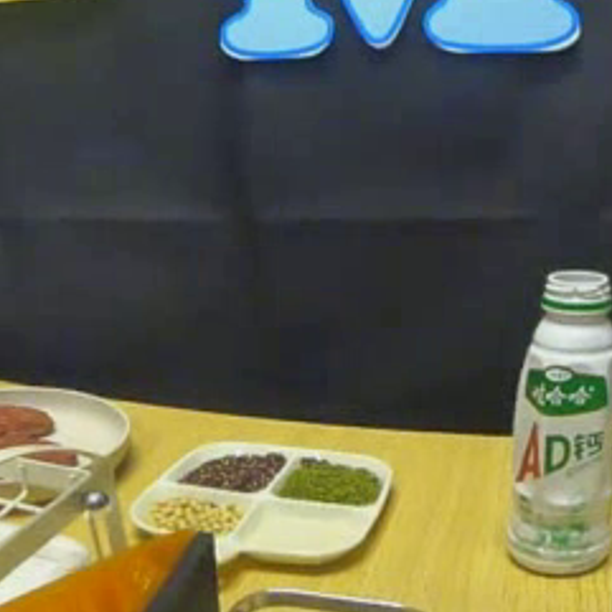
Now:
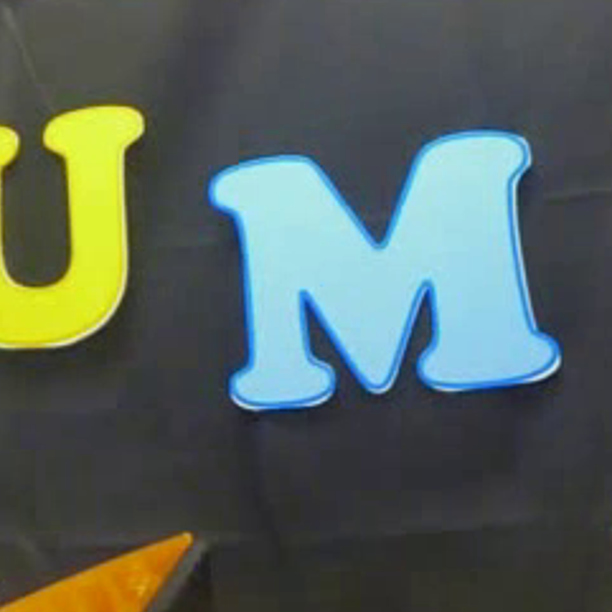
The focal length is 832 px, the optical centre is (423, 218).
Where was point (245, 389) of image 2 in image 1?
[236, 37]
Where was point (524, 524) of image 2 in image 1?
[519, 222]
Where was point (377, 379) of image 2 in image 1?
[378, 32]
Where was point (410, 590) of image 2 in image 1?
[383, 288]
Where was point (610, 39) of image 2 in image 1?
out of view
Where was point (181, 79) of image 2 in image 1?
out of view
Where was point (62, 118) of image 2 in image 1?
out of view
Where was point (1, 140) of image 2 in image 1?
out of view
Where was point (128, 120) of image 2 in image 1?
out of view
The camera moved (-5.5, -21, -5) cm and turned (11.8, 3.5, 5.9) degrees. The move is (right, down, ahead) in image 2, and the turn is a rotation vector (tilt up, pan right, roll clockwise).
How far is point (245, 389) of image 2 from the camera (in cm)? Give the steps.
Match in image 1: (236, 37)
Lens distortion: too large to triangulate
Depth by eye: about 83.1 cm
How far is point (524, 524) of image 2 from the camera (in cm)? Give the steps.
Match in image 1: (519, 222)
Lens distortion: too large to triangulate
Depth by eye: about 81.0 cm
